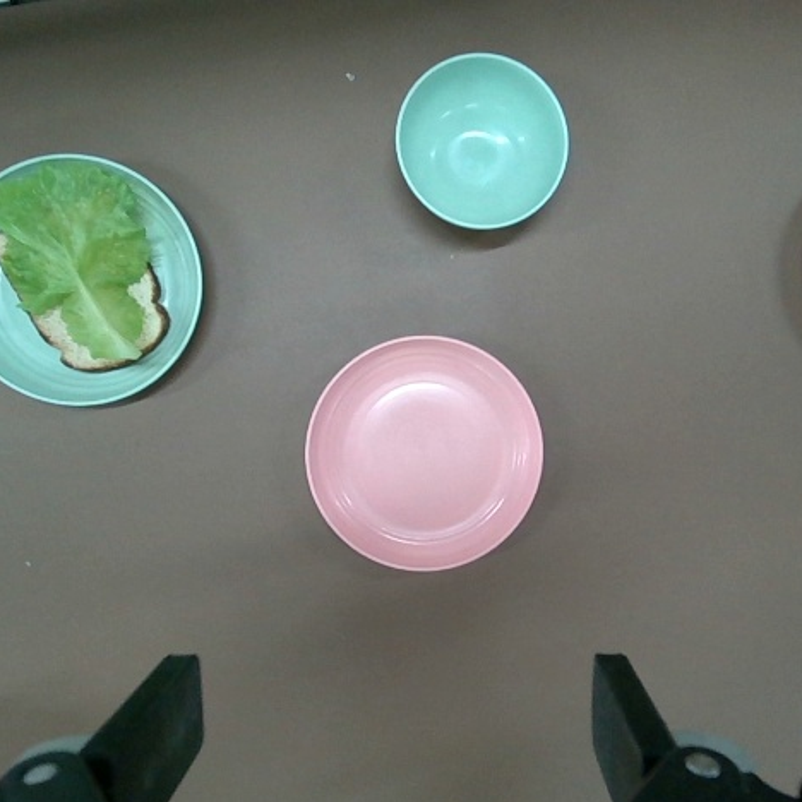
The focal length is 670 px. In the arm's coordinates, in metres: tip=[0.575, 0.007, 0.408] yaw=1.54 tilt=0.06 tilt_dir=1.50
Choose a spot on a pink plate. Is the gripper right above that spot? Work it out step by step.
Pink plate: pixel (425, 432)
Going straight down, the gripper lands at: (402, 449)
Offset right in the image ≈ 0.020 m
Offset up in the image ≈ 0.014 m
Image right, in the arm's axes = (cos(yaw), sin(yaw)) = (cos(1.54), sin(1.54)) = (0.031, 1.000)
Image up, in the arm's axes = (-sin(yaw), cos(yaw)) = (-1.000, 0.031)
Move = offset right × image right + offset up × image up = 0.020 × (0.031, 1.000) + 0.014 × (-1.000, 0.031) = (-0.013, 0.020) m
Goal = tip + move = (0.575, 0.007) + (-0.013, 0.020) = (0.562, 0.027) m
Length of the move = √((-0.013)² + 0.020²) = 0.024 m
Lined up (within 0.02 m)? 0.024 ≥ 0.02, so no
